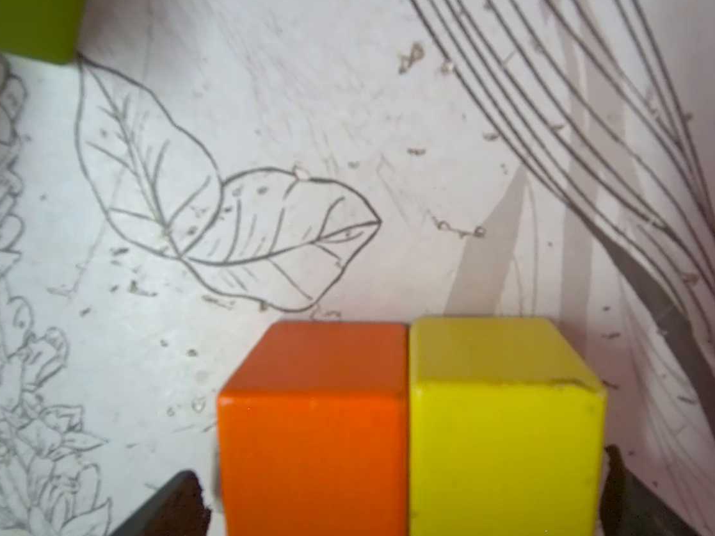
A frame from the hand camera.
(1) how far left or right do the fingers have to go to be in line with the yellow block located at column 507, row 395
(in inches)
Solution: Relative to the jaws, the side-to-side position of the yellow block located at column 507, row 395 is 0.6in right.
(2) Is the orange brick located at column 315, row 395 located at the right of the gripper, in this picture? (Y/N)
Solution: N
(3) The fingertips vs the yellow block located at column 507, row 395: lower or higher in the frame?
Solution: The fingertips are lower in the frame.
